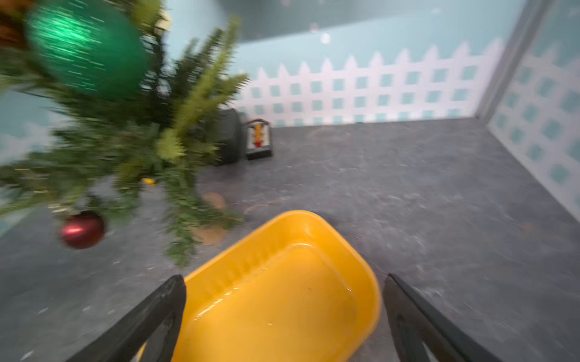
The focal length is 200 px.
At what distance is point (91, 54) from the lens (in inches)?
4.81

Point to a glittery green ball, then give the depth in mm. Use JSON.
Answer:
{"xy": [85, 47], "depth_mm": 120}

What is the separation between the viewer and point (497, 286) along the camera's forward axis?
0.839 ft

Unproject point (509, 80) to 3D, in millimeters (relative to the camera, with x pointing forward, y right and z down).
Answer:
(470, 521, -206)

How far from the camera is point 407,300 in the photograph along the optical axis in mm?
78

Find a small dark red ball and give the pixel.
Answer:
(82, 230)

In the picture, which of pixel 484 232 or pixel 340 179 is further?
pixel 340 179

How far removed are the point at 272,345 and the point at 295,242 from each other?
5.11 inches

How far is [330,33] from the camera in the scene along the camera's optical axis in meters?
0.501

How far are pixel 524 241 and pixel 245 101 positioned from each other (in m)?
0.666

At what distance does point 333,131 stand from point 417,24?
0.946 ft

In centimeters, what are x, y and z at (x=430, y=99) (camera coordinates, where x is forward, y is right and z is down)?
(55.7, 40.0, -19.6)

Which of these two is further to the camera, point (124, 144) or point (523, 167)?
point (523, 167)

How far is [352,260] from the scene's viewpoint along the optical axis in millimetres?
252

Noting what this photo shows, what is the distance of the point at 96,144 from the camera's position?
0.182m

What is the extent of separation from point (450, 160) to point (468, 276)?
0.242 m

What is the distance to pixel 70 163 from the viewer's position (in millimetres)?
170

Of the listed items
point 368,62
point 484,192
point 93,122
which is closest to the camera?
point 93,122

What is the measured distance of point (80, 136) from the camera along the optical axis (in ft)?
0.583

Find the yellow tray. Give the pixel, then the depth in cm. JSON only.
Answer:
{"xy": [373, 297], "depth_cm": 21.6}
